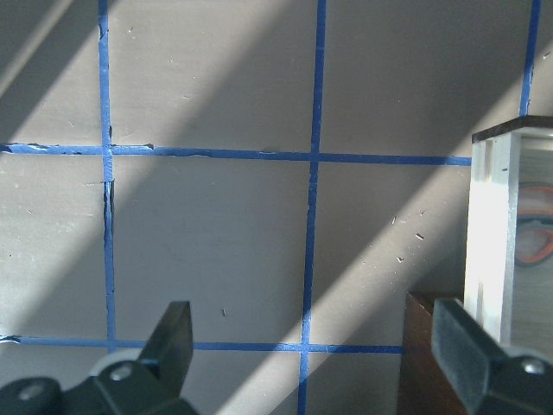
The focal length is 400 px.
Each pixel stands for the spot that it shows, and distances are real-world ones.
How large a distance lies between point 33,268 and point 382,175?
42.4 cm

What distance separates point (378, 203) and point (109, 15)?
0.364 m

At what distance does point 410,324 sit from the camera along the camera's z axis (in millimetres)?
477

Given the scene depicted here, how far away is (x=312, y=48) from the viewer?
1.465 ft

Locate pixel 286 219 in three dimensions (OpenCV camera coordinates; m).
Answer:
(0.003, 0.015, 0.474)

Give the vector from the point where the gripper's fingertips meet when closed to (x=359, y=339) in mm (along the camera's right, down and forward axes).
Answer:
(82, 126, 340)

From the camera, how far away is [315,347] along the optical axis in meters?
0.499

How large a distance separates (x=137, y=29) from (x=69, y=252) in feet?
0.869

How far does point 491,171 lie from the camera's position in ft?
1.145

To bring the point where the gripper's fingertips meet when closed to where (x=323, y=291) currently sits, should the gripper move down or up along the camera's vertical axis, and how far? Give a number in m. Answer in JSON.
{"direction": "down", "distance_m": 0.065}

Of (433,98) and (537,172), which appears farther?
(433,98)

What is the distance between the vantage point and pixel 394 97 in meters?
0.456

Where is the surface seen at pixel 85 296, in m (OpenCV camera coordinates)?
(-0.236, 0.107, 0.481)

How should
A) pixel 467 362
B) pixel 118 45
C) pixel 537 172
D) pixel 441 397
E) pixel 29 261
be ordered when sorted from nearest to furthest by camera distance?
pixel 467 362 → pixel 537 172 → pixel 441 397 → pixel 118 45 → pixel 29 261

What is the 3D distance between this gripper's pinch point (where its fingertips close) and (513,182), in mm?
247

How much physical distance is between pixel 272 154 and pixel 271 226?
8.4 centimetres

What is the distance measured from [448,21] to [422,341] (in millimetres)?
356

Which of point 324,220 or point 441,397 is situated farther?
point 324,220

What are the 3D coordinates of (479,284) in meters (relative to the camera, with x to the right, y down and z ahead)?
(0.175, 0.070, 0.360)

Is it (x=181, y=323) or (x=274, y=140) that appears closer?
(x=181, y=323)

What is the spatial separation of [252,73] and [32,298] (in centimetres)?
37.2

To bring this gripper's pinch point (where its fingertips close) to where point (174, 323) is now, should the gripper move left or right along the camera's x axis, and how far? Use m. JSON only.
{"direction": "left", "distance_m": 0.045}

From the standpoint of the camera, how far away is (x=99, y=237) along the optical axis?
0.471m

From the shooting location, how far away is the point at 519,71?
455 millimetres

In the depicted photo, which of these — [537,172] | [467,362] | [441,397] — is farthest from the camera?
[441,397]

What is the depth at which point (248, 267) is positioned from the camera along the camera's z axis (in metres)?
0.482

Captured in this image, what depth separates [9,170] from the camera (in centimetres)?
45.6
